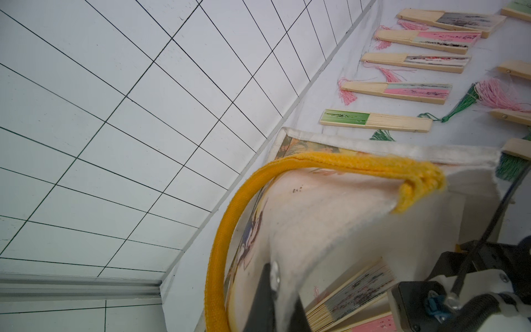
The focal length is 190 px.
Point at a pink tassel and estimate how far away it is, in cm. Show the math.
Pixel: (410, 25)
Edges: (397, 23), (427, 28)
Size in the image = √((427 - 397)² + (28 - 23)²) = 30 px
True size ≈ 6.7 cm
Distance = focal length × true size / size in the image = 190 × 6.7 / 30 = 42.4 cm
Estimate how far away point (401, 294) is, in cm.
14.6
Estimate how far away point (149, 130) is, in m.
0.378
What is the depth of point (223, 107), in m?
0.447
